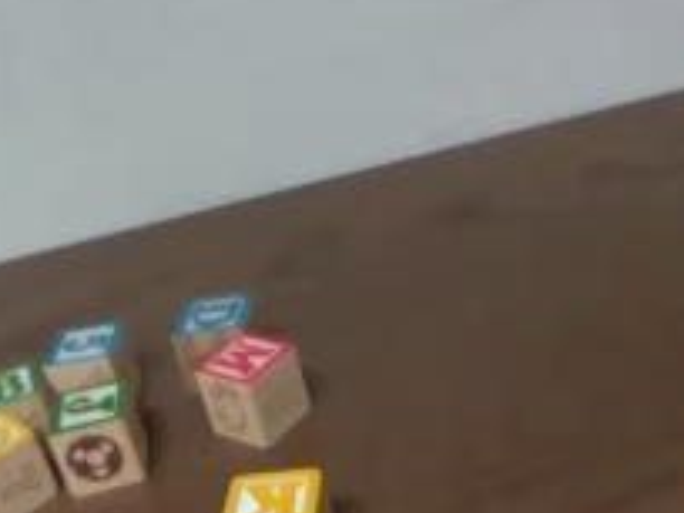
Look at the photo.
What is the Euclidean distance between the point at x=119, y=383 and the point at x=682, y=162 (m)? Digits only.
0.304

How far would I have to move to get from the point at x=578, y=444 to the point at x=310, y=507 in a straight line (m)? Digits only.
0.105

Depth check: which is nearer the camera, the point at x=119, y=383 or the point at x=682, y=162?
point at x=119, y=383

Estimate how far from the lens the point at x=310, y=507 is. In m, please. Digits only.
0.328

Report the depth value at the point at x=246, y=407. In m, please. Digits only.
0.404

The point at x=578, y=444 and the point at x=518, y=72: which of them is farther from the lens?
point at x=518, y=72

